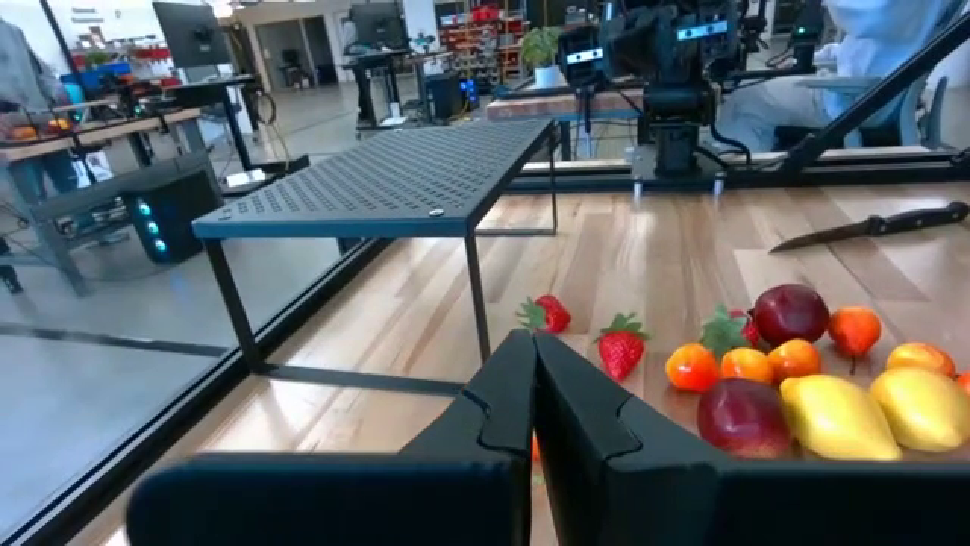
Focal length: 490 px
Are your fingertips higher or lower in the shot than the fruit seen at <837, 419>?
Higher.

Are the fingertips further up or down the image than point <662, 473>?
Up.

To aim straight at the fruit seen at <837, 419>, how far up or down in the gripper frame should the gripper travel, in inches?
down: 4.2

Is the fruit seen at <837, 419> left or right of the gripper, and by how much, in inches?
right: 7.0

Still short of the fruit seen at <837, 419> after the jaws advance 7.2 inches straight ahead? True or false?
False.

